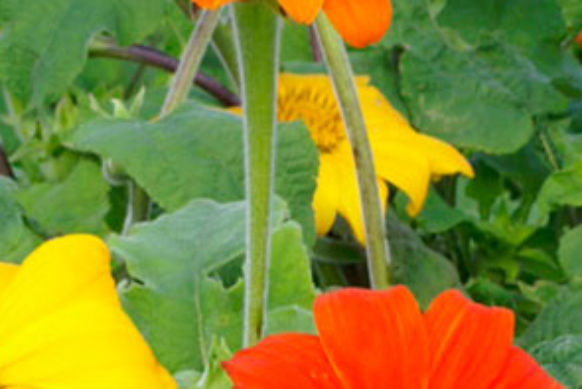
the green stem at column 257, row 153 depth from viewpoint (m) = 0.563
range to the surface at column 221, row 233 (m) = 0.636
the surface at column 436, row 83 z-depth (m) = 0.748
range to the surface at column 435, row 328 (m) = 0.527
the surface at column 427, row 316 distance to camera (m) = 0.531
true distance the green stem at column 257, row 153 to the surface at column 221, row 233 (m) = 0.074
